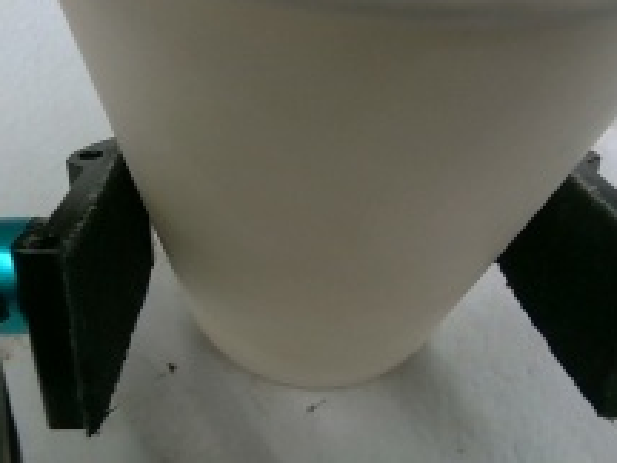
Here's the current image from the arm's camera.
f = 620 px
Checking: how far is the spot at pixel x=598, y=321 from the spot at pixel x=115, y=184?
A. 0.123 meters
B. 0.065 meters
B.
how far away is the spot at pixel x=612, y=310 from the spot at pixel x=187, y=318
A. 0.316 meters
B. 0.074 meters
C. 0.653 meters
D. 0.153 meters
B.
Which object has the greater depth, the spot at pixel x=598, y=321 or the spot at pixel x=238, y=355?
A. the spot at pixel x=238, y=355
B. the spot at pixel x=598, y=321
A.
